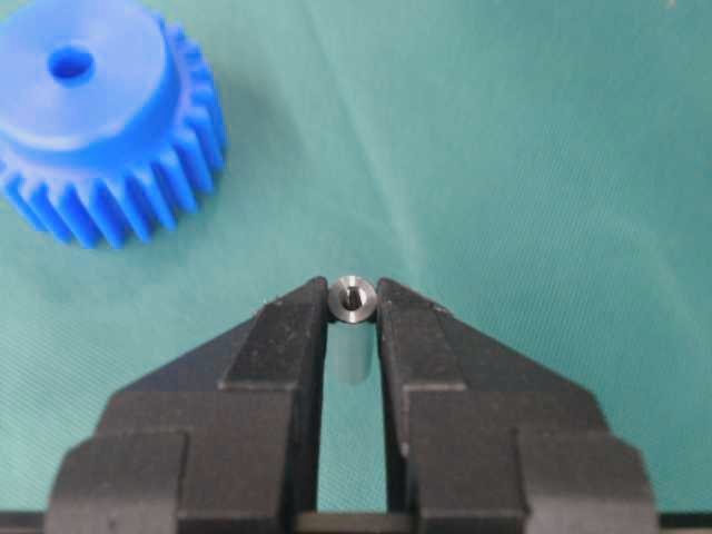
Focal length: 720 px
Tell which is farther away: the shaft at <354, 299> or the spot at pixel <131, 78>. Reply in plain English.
My answer is the spot at pixel <131, 78>.
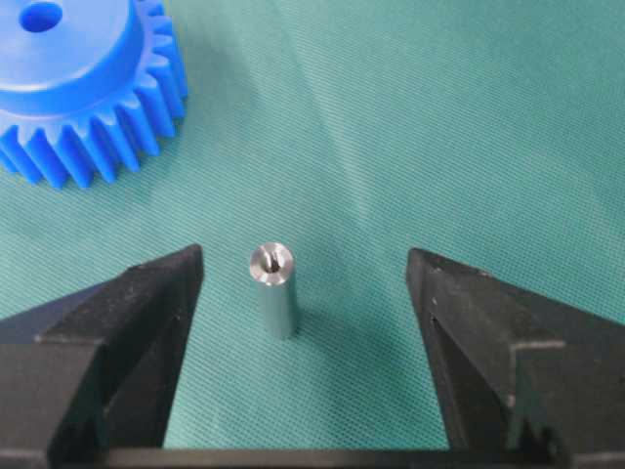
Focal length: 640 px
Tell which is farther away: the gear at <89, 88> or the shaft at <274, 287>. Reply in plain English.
My answer is the gear.
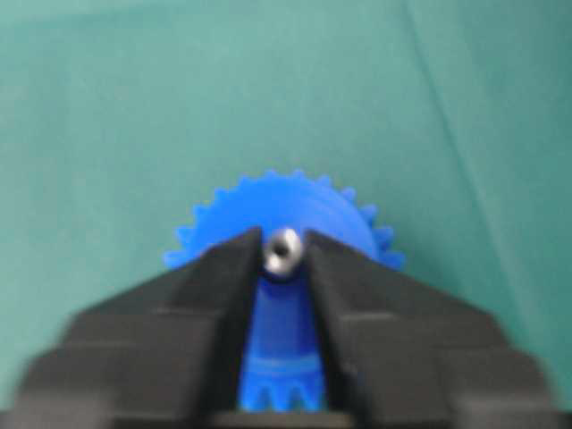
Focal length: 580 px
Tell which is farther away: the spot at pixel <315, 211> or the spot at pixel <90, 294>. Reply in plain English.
My answer is the spot at pixel <90, 294>.
